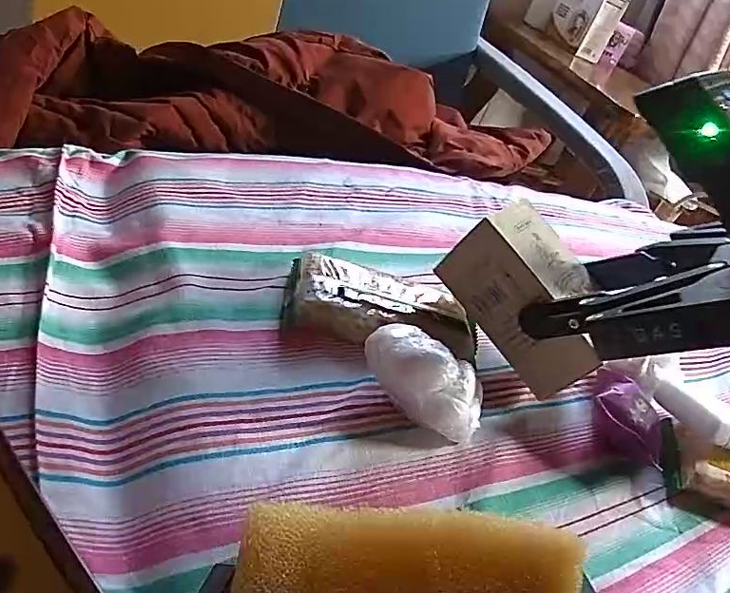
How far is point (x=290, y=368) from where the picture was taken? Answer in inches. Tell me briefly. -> Roughly 11.2 inches from the viewpoint.
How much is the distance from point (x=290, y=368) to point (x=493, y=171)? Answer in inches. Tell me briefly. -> Roughly 13.8 inches in a straight line.
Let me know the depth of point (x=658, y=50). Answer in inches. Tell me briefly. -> 55.1 inches or so.
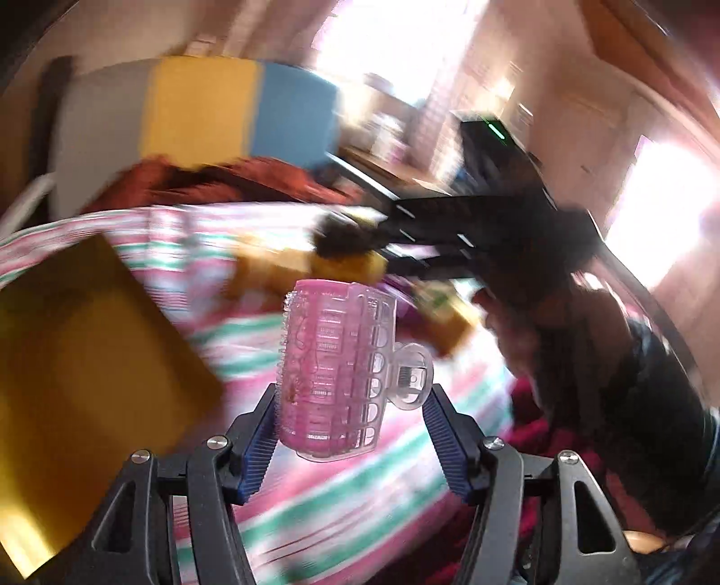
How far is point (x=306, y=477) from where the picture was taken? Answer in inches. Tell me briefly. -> Roughly 7.0 inches from the viewpoint.
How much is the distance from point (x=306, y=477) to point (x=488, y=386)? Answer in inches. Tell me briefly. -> Roughly 10.0 inches in a straight line.
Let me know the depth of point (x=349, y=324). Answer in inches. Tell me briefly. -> 3.8 inches or so.
